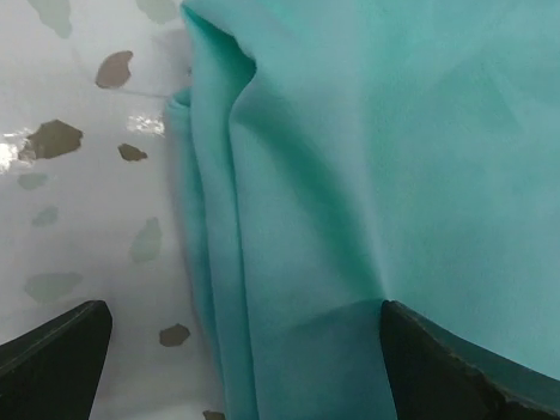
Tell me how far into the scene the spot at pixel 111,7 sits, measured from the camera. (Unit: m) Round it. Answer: 0.14 m
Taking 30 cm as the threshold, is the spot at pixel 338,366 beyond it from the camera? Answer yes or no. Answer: no
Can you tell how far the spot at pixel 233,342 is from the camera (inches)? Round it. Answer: 6 in
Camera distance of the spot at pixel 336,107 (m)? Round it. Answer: 0.14 m
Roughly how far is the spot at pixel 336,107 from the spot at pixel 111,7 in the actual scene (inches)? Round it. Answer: 3 in
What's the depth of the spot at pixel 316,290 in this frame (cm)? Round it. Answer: 14 cm
